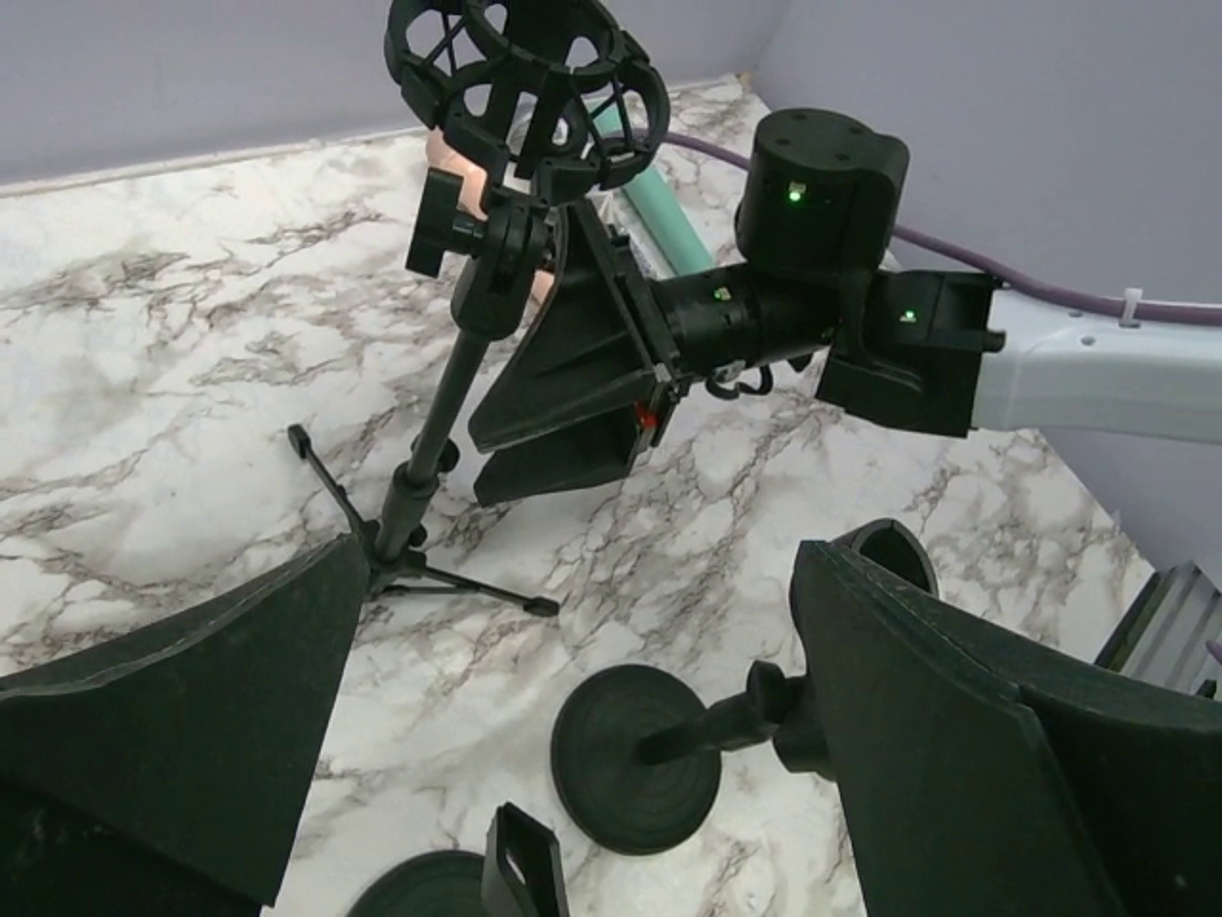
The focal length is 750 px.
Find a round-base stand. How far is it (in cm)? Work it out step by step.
Position in the image: (638, 810)
Endpoints: (604, 670), (663, 848)
Span in pixels = sqrt((663 - 604)**2 + (848 - 670)**2) = 188 px
True span ~ 10.7 cm
Distance = focal length * true span / span in pixels = 750 * 10.7 / 188 = 42.7 cm
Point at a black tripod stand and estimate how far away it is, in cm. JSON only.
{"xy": [604, 167], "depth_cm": 23.1}
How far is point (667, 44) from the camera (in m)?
0.77
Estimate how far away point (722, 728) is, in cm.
35.1
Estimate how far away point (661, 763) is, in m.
0.44
